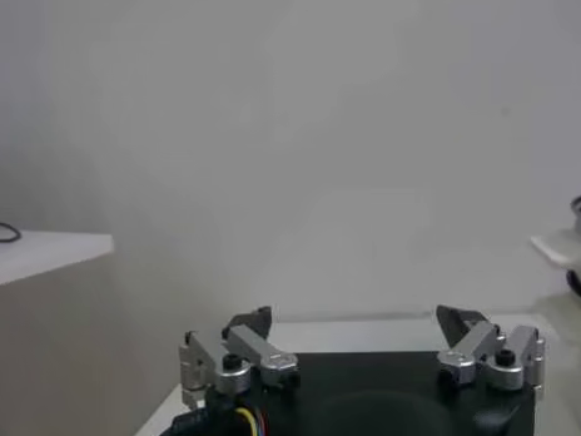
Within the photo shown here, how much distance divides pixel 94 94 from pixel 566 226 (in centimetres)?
78.3

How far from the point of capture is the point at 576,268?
0.976ft

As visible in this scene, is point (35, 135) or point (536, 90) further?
point (35, 135)

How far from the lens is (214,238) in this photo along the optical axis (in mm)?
718

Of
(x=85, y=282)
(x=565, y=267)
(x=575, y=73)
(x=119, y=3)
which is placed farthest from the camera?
(x=85, y=282)

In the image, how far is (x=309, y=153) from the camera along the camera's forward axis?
2.145ft

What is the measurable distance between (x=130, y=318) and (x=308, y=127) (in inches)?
18.79

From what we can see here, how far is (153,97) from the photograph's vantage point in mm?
695

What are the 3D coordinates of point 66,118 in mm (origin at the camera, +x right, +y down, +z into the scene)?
(-377, -169, 738)

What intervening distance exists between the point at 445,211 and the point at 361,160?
0.498ft

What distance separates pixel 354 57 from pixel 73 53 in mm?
464

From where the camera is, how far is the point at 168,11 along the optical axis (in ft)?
2.175

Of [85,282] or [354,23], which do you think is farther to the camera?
[85,282]

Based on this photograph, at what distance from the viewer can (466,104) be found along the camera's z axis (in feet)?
1.924

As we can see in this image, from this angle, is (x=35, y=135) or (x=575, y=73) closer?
(x=575, y=73)

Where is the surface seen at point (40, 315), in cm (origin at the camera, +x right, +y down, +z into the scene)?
(-47.0, 18.4, 82.6)

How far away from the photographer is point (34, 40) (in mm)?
725

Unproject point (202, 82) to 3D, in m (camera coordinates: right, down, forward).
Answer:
(-0.138, -0.215, 0.672)

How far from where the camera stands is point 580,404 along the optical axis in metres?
0.355

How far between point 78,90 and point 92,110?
3.9 cm

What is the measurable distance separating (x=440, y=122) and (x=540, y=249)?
323 millimetres

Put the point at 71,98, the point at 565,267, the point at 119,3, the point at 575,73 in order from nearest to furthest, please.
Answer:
the point at 565,267 → the point at 575,73 → the point at 119,3 → the point at 71,98

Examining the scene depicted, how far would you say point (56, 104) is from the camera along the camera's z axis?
2.419ft
